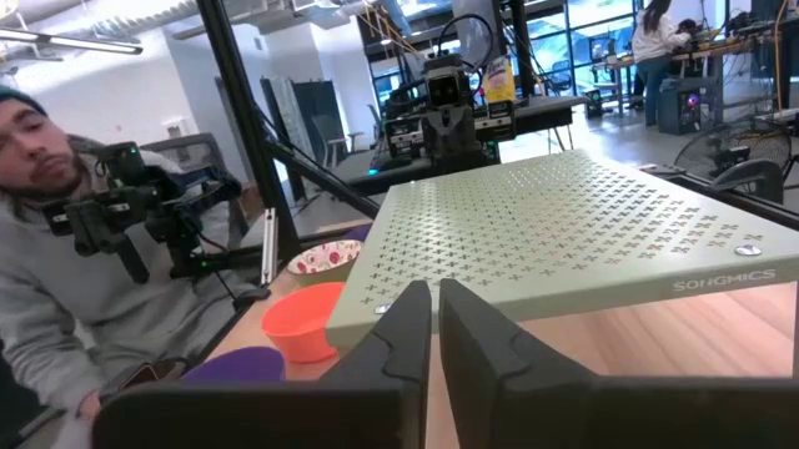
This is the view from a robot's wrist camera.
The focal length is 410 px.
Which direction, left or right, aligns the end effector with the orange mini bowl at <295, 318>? Left, judging by the image.
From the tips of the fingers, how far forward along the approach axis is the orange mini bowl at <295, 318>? 13.6 in along the approach axis.
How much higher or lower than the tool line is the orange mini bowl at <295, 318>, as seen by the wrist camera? Jog 9.2 in down.
